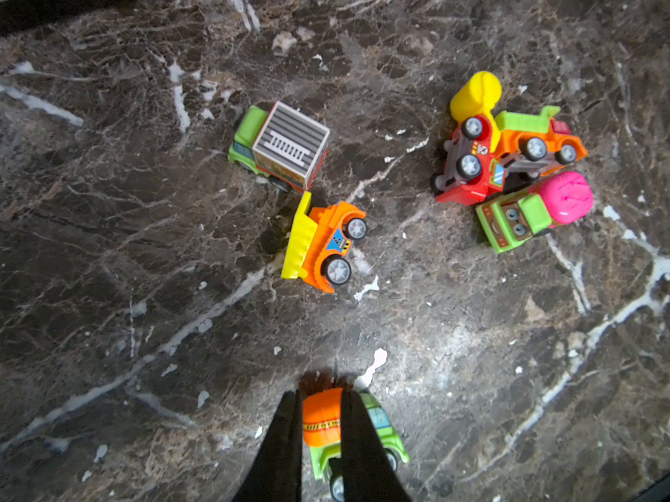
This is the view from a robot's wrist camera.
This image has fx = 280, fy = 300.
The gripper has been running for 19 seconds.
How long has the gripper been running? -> The gripper has been running for 19 seconds.
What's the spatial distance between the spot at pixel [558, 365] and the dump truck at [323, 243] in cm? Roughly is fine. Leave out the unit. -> 17
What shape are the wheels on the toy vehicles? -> The wheels are round.
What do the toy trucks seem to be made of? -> Mostly plastic
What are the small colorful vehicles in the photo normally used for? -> They are normally used as toys for children to play with.
